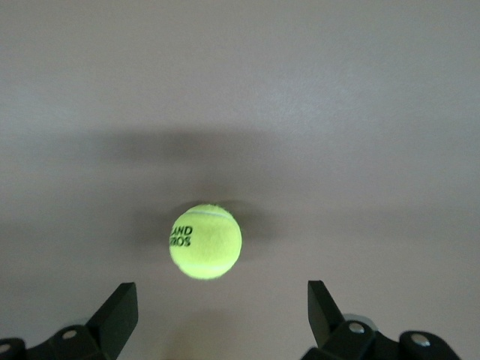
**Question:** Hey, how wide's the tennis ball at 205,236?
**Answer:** Around 0.064 meters across.

